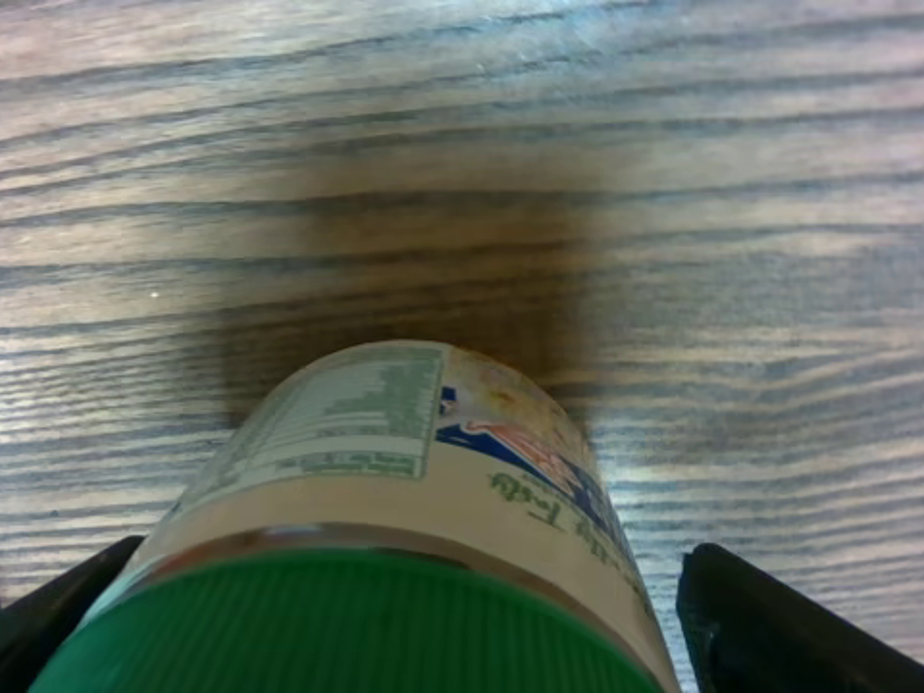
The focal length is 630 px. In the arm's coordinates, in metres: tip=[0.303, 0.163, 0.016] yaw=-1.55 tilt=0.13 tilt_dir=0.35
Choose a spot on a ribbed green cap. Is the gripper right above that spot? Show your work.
Ribbed green cap: pixel (341, 618)
Where the gripper would land: (429, 490)
Error right in the image: about -0.005 m
Error up in the image: about 0.023 m (as if seen from straight overhead; perspective puts the point's pixel below the landing spot)
Image right, in the arm's axes = (cos(yaw), sin(yaw)) = (cos(-1.55), sin(-1.55)) = (0.021, -1.000)
Image up, in the arm's axes = (-sin(yaw), cos(yaw)) = (1.000, 0.021)
Move = error right * image right + error up * image up = -0.005 * (0.021, -1.000) + 0.023 * (1.000, 0.021) = (0.023, 0.005) m
Goal = tip + move = (0.303, 0.163) + (0.023, 0.005) = (0.326, 0.168) m
Length of the move = sqrt(0.023^2 + 0.005^2) = 0.024 m
Lined up (within 0.02 m)? 0.024 >= 0.02, so no
